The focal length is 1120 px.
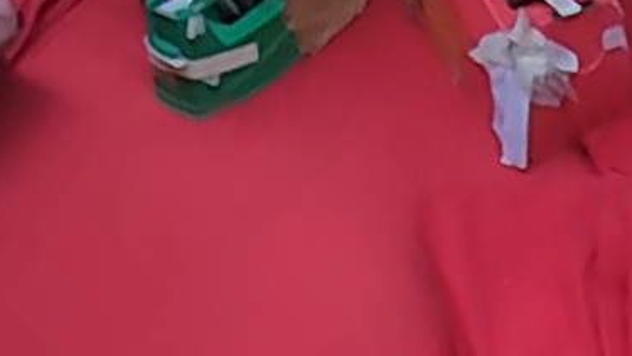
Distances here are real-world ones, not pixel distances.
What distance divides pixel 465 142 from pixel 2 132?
0.943 feet

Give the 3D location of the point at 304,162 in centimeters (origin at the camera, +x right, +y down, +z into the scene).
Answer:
(-0.7, -0.9, 68.4)

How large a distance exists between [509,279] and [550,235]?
0.127ft

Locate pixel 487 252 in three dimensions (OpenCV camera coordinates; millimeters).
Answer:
(85, 37, 555)

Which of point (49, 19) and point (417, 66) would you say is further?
point (49, 19)

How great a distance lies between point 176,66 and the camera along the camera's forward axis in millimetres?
713

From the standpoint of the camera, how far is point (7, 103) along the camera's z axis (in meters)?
0.730

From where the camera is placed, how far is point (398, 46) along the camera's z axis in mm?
768

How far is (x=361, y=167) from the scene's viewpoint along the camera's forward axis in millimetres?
669

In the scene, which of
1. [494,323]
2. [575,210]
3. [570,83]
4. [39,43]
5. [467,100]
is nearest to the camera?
[494,323]

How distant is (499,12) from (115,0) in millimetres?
316

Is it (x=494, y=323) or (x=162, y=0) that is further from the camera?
(x=162, y=0)

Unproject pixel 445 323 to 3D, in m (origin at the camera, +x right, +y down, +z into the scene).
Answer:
(0.063, 0.070, 0.540)

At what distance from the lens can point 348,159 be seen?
26.64 inches

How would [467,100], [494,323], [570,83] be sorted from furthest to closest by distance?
1. [467,100]
2. [570,83]
3. [494,323]

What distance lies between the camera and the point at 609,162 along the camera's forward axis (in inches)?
23.85

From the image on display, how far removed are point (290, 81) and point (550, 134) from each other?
18.8 centimetres

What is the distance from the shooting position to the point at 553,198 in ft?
1.950

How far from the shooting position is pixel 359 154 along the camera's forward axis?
680mm

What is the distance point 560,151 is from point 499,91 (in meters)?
0.051

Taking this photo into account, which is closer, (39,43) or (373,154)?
(373,154)

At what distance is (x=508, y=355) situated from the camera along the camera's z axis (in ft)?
1.636

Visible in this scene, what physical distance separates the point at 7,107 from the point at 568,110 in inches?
13.81
